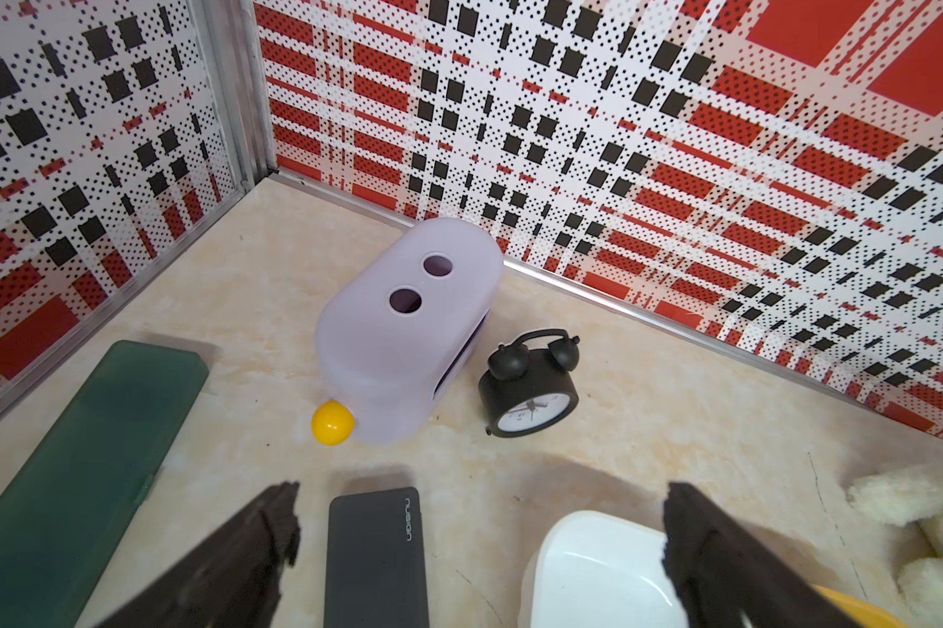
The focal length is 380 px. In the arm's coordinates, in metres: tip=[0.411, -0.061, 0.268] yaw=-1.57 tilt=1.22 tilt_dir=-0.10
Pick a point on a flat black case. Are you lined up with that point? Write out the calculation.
Flat black case: at (377, 559)
Going straight down, the gripper lands at: (382, 601)
Gap right in the image ≈ -0.008 m
Gap up in the image ≈ 0.022 m
Image right, in the arm's axes = (cos(yaw), sin(yaw)) = (cos(-1.57), sin(-1.57)) = (0.001, -1.000)
Image up, in the arm's axes = (-sin(yaw), cos(yaw)) = (1.000, 0.001)
Move = gap right × image right + gap up × image up = -0.008 × (0.001, -1.000) + 0.022 × (1.000, 0.001) = (0.022, 0.008) m
Target = tip + move = (0.411, -0.061) + (0.022, 0.008) = (0.433, -0.053) m
Distance to move = √(0.022² + 0.008²) = 0.023 m
Lined up (within 0.02 m)? 0.023 ≥ 0.02, so no
